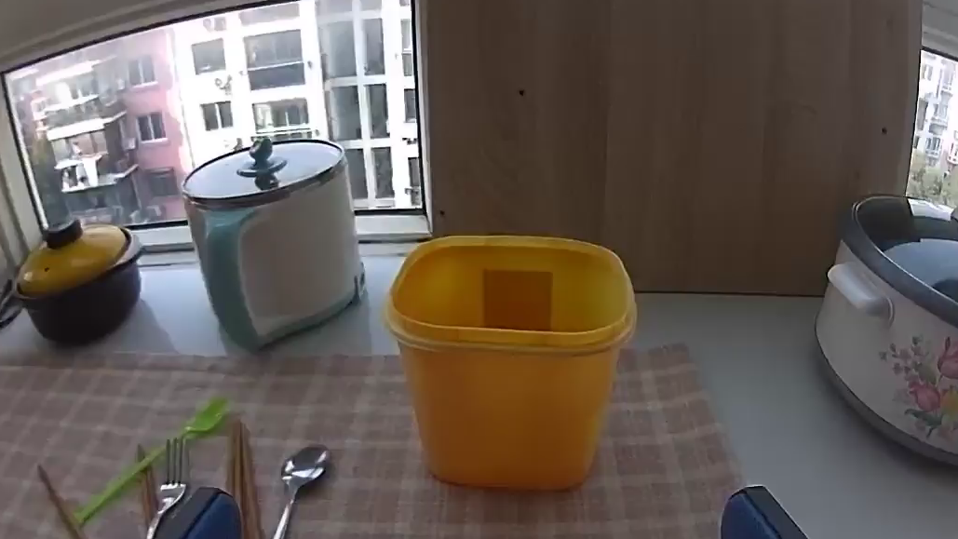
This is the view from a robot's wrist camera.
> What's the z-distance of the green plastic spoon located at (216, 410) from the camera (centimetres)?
44.3 cm
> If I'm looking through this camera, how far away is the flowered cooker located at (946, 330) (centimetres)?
31.1 cm
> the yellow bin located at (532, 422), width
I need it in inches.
4.8 in
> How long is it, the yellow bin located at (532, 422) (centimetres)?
17.0 cm
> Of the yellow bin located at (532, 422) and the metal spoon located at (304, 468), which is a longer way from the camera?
the metal spoon
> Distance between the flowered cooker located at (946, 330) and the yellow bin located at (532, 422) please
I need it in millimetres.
308 mm
